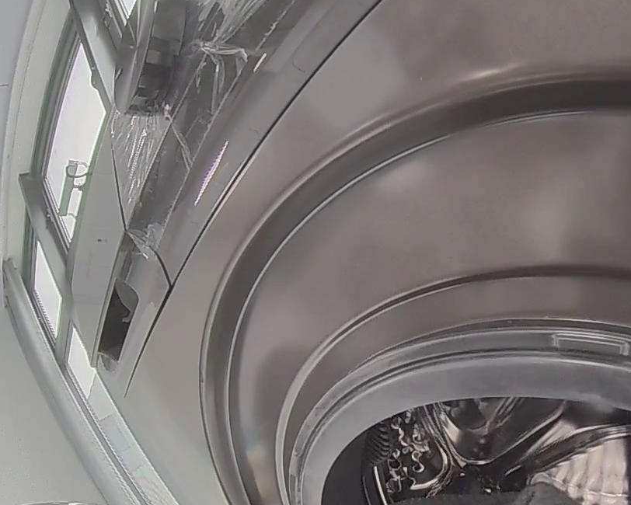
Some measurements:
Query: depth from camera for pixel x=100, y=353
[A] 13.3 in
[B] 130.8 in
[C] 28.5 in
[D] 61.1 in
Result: A
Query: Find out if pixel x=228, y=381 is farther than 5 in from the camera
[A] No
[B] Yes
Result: B
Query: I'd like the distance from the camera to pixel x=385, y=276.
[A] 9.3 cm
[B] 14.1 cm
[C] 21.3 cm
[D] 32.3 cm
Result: B
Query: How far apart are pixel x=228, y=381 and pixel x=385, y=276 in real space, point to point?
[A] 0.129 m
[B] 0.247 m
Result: A
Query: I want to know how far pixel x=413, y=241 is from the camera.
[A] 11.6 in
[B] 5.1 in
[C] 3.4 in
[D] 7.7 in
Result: B
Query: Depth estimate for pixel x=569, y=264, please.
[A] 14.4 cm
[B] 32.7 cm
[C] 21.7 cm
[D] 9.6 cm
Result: D
